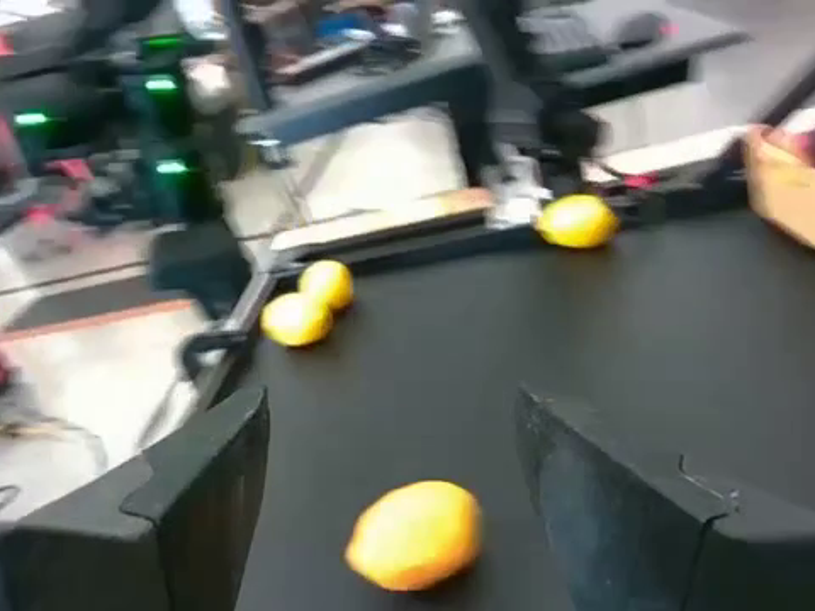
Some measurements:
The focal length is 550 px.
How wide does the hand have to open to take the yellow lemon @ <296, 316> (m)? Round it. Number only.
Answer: 0.05
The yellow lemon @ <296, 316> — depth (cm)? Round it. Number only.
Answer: 58
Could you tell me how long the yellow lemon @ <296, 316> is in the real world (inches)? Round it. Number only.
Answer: 3
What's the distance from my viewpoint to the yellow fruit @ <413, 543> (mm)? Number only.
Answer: 305
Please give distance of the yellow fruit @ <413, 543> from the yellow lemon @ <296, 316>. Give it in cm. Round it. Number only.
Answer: 32
